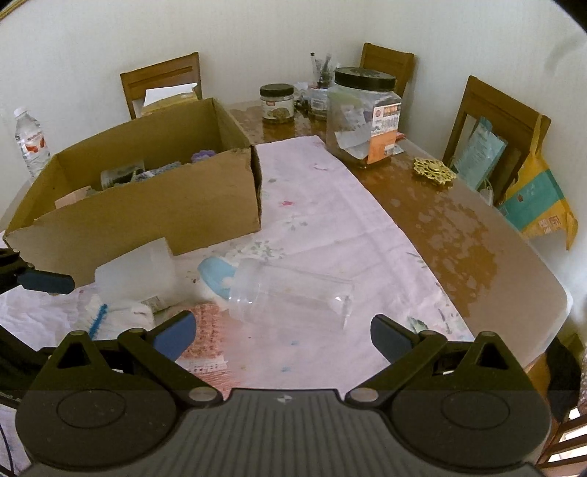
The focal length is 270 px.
Q1. Work out how far the rolled white-and-blue sock seen at (x=110, y=316) is from the camera's viewpoint. I need it in millimetres. Return JSON.
A1. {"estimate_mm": 160}

Q2. Work out how far the wooden table seen at (x=459, y=228) is from the camera's viewpoint. I need it in millimetres. Return JSON.
A2. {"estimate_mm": 292}

Q3. Work out how far the gold trinket seen at (x=433, y=171) is from the camera's viewpoint. I need it in millimetres. Return JSON.
A3. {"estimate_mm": 363}

Q4. Work out how far point (x=221, y=306) is from the camera's viewpoint. I need it in millimetres. Return JSON.
A4. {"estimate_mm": 205}

Q5. Work out how far the white frosted container seen at (x=136, y=272) is from the camera's viewpoint. I need it in millimetres. Return JSON.
A5. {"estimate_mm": 214}

